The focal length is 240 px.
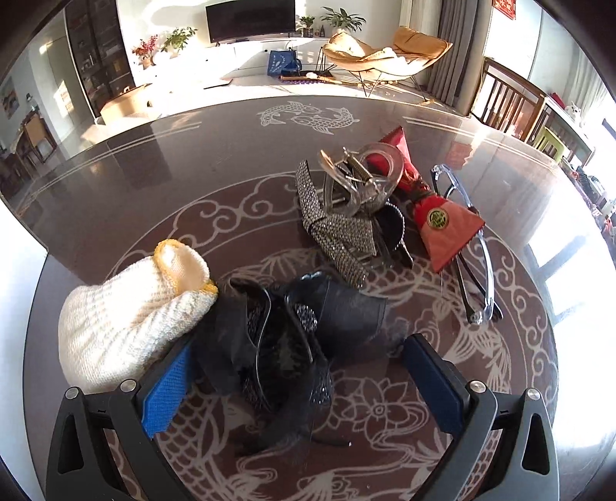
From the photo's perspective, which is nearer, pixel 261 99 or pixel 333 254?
pixel 333 254

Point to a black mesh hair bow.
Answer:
(281, 339)

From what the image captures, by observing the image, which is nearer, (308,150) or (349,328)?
(349,328)

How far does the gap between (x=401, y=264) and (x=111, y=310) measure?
152 millimetres

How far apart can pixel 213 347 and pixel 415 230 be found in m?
0.140

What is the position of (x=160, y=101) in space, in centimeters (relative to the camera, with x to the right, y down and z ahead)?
(-147.5, -171.6, 168.4)

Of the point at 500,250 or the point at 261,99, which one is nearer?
the point at 500,250

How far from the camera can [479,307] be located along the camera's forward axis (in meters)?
0.118

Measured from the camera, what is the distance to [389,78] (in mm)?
1109

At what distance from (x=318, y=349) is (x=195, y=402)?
0.227ft

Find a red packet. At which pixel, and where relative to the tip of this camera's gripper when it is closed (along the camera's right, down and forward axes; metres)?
(443, 220), offset (0.084, -0.063, -0.009)

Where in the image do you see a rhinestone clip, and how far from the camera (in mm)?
(335, 231), 117 mm

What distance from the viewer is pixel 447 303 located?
12.1 centimetres

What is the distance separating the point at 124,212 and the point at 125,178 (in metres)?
0.060

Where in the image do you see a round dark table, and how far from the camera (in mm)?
(154, 174), 183 mm

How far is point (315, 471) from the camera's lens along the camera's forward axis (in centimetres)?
8.0

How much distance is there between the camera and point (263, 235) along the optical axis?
0.144 metres

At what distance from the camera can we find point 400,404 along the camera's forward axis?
9.5cm

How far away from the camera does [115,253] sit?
0.139 metres

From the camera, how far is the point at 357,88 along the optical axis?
59.83 inches

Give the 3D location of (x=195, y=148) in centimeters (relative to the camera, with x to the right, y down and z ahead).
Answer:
(-10.7, -12.0, 20.0)
